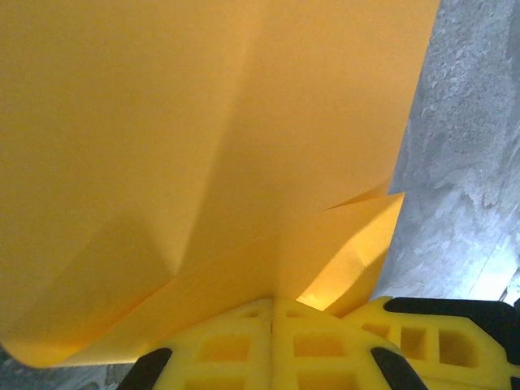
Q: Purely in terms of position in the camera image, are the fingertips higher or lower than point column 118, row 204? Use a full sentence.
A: In the camera image, the fingertips appear lower than point column 118, row 204.
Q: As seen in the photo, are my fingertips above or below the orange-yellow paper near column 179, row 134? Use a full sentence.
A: In the photo, the fingertips are below the orange-yellow paper near column 179, row 134.
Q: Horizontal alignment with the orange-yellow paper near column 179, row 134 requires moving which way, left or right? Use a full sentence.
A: Relative to my fingers, the orange-yellow paper near column 179, row 134 is on my left.
